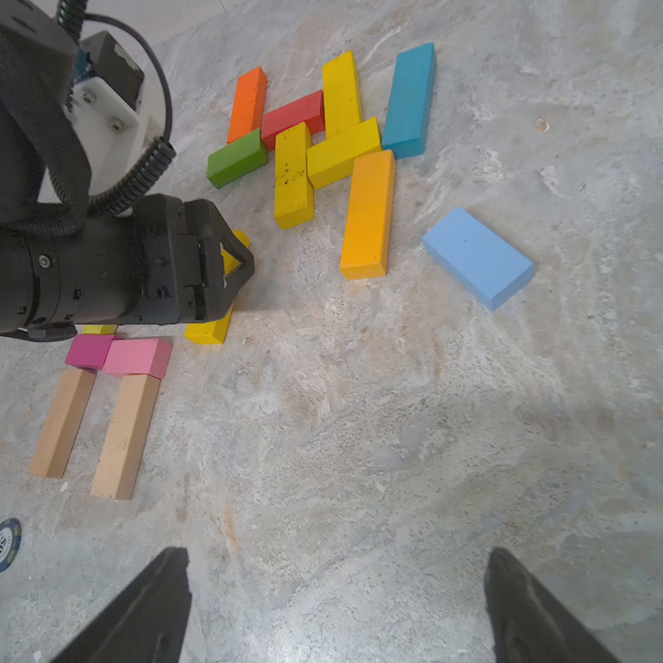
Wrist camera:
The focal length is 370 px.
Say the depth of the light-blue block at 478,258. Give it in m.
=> about 0.214 metres
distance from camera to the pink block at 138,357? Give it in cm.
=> about 31.3 centimetres
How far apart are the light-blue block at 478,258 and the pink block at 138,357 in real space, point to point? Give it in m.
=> about 0.271 metres
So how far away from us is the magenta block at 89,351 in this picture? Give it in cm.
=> about 34.6 centimetres
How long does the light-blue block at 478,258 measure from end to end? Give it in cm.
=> about 6.2 centimetres
